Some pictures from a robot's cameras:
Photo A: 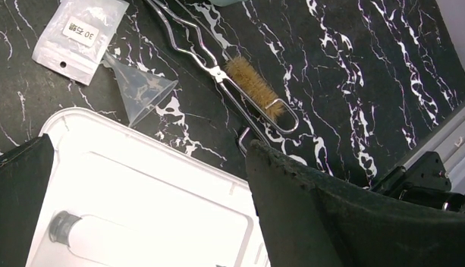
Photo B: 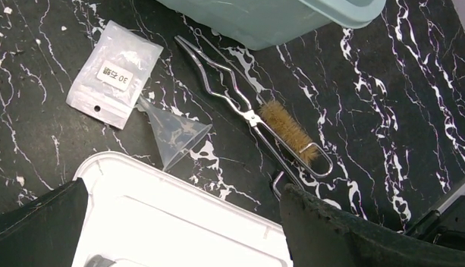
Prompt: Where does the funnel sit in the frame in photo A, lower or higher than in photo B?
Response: Higher

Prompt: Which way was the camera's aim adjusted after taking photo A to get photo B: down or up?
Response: Up

